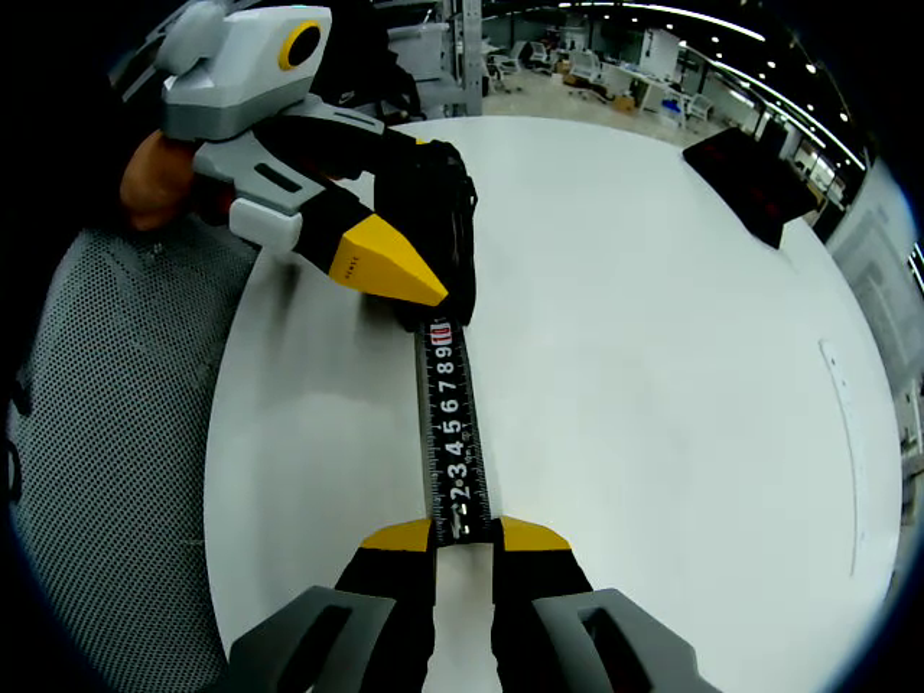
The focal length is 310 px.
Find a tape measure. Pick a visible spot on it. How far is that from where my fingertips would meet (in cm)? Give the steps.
Where the fingertips would meet: at (474, 506), depth ≈ 12.5 cm
Tape measure: at (459, 508), depth ≈ 10.8 cm
Ahead = object depth - fingertip depth = 10.8 - 12.5 = -1.7 cm
Right of the fingertips ≈ -0.6 cm
Down from the fingertips ≈ -0.8 cm
Straight-line distance = √(ahead² + right² + down²) = √((-1.7)² + (-0.6)² + (-0.8)²) = 2.0 cm
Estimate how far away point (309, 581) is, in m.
0.109
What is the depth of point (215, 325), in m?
0.183
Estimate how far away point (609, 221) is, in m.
0.219
